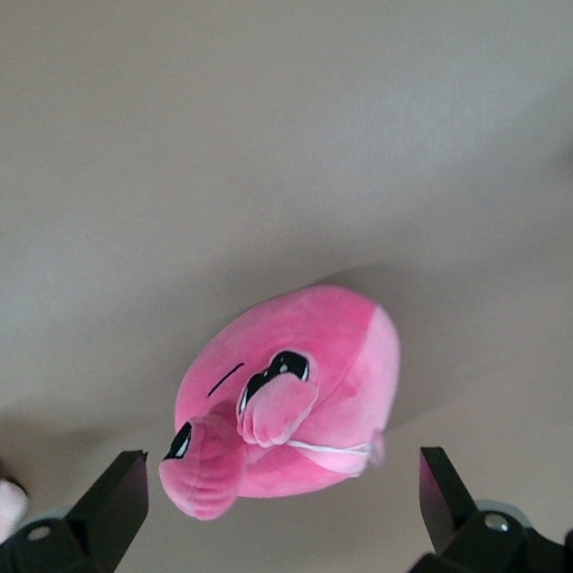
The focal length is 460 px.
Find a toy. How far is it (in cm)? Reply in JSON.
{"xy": [285, 396], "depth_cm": 23.8}
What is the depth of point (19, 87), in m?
0.400
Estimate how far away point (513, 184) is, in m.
0.380
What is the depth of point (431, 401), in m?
0.426
